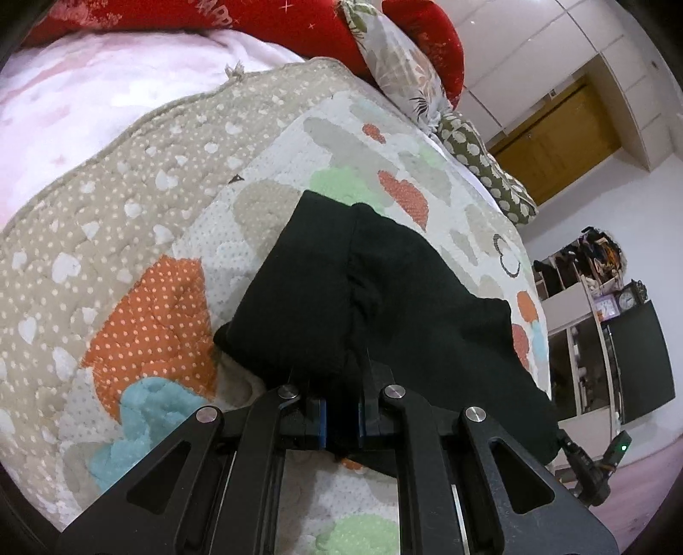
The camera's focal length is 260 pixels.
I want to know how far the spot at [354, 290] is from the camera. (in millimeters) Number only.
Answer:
143
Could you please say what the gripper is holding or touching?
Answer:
A piece of black fabric
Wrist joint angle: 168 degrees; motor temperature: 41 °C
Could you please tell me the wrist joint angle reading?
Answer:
168 degrees
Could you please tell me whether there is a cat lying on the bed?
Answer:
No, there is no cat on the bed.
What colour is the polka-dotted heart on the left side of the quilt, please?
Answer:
Orange with pale dots
